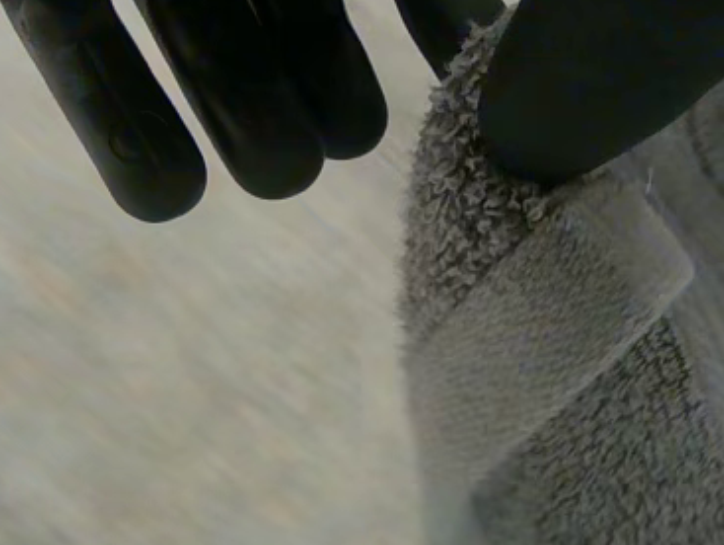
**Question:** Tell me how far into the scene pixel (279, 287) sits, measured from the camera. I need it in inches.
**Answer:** Depth: 28.1 in.

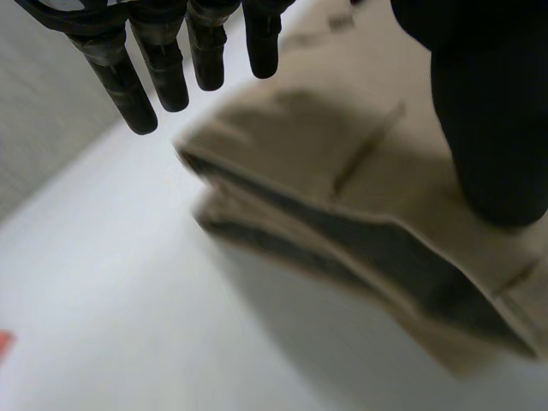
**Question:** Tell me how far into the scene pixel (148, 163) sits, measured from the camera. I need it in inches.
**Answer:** Depth: 15.5 in.

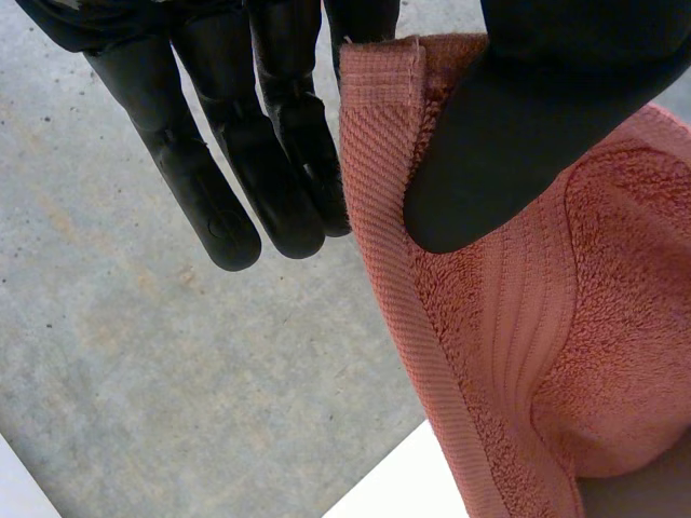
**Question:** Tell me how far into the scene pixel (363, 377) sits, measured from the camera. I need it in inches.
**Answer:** Depth: 26.3 in.

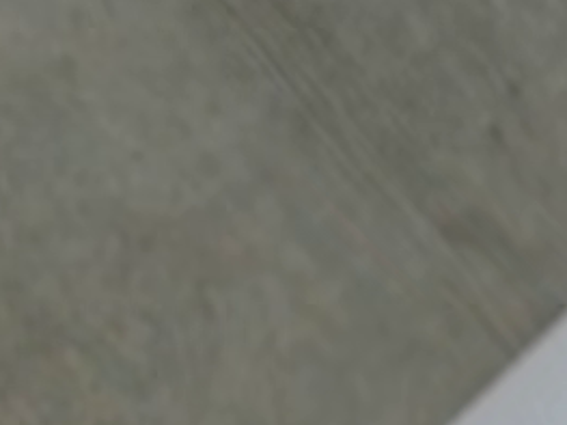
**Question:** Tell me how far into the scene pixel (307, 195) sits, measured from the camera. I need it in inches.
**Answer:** Depth: 26.1 in.

